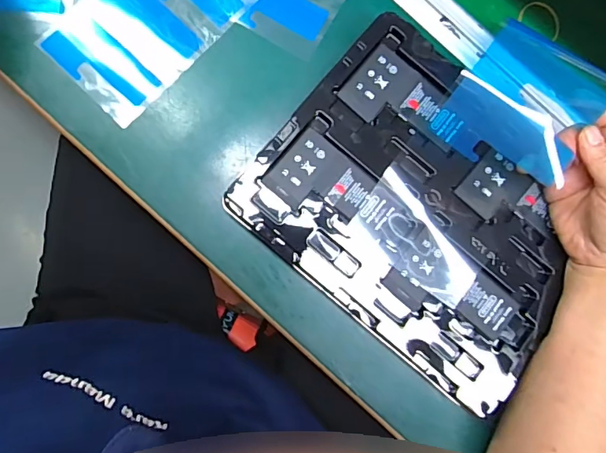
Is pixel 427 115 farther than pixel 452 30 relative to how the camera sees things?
No

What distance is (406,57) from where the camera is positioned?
39.4 cm

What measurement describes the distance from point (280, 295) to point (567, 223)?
245 millimetres

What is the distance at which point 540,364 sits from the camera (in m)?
0.390

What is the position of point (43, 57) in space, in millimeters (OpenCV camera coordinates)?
(-230, -151, 413)

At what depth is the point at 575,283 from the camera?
0.372 m

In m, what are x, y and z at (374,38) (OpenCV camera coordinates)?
(0.061, -0.160, 0.386)

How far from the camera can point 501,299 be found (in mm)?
394

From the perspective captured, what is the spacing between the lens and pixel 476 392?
0.402m

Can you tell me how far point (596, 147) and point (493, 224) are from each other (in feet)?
0.319

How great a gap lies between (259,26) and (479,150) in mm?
228

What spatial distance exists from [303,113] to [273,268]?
0.138 metres

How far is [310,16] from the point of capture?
0.429 metres

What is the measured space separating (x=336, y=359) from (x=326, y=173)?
164 millimetres

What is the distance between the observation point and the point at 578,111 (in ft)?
1.163

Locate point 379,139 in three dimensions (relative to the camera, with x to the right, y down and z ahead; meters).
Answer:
(0.064, -0.074, 0.388)

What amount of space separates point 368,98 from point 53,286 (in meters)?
0.456

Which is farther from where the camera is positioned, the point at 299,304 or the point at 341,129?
the point at 299,304

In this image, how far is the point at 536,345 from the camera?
0.395 m

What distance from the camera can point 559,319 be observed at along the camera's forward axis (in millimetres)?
382
